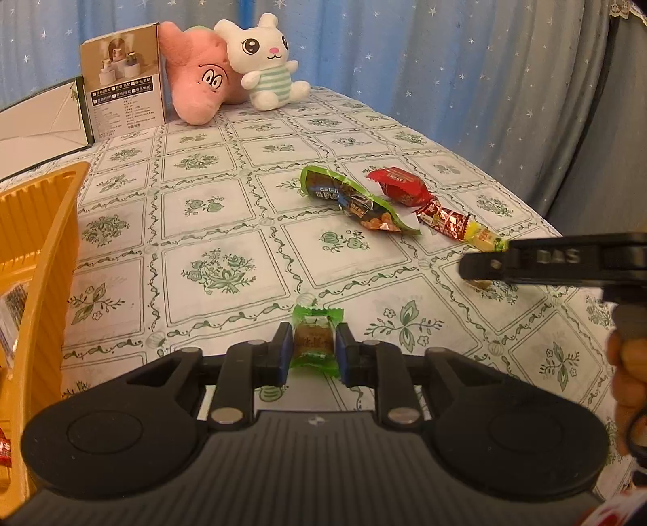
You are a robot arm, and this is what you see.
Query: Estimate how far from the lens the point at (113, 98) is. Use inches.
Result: 14 in.
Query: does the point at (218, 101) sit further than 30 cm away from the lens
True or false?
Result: True.
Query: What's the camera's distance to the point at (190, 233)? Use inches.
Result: 9 in.
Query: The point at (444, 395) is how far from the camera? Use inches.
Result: 3 in.
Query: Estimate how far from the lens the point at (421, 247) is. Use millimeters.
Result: 242 mm.
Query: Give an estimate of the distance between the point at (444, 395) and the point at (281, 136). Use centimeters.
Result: 38 cm.
